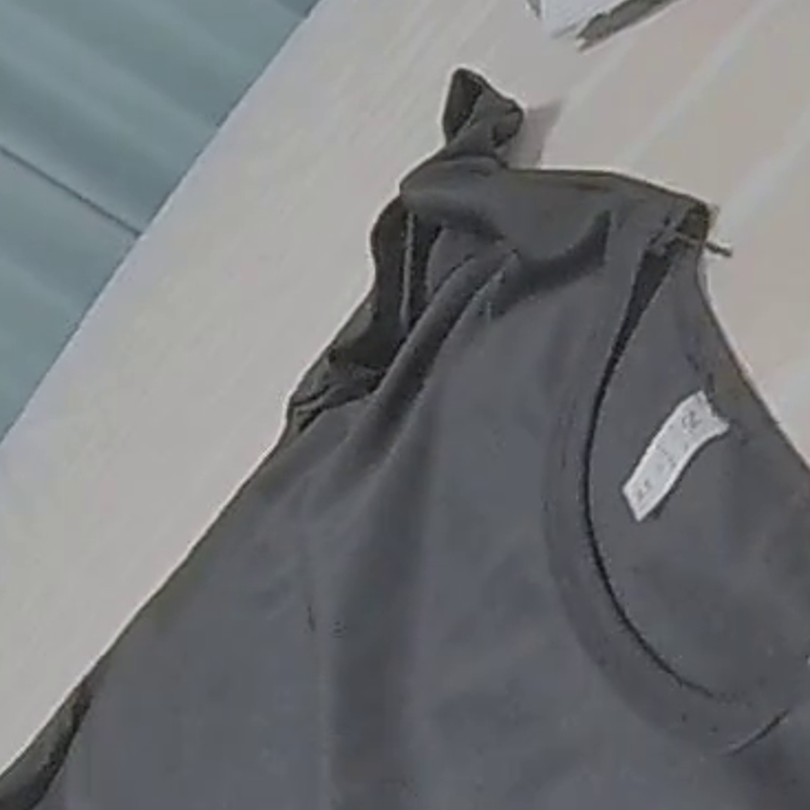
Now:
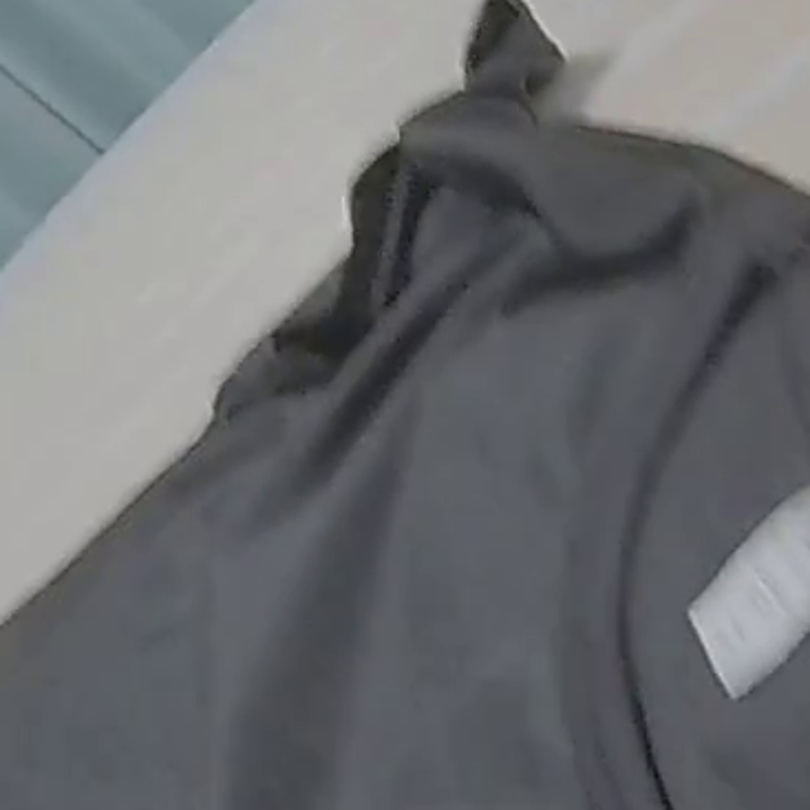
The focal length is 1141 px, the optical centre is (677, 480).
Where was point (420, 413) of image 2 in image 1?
[443, 395]
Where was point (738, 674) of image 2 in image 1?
[644, 506]
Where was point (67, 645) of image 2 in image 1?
[194, 621]
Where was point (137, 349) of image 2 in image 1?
[211, 391]
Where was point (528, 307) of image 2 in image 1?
[511, 308]
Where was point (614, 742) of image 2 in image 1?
[584, 573]
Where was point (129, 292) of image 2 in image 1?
[193, 346]
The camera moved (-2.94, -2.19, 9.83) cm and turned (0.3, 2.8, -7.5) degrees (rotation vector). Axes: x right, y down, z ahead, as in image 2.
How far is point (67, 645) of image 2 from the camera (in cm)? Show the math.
Match in image 1: (194, 621)
Lens distortion: too large to triangulate
Depth by eye: about 35.3 cm
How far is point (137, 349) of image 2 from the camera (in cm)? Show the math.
Match in image 1: (211, 391)
Lens distortion: too large to triangulate
Depth by eye: about 52.3 cm
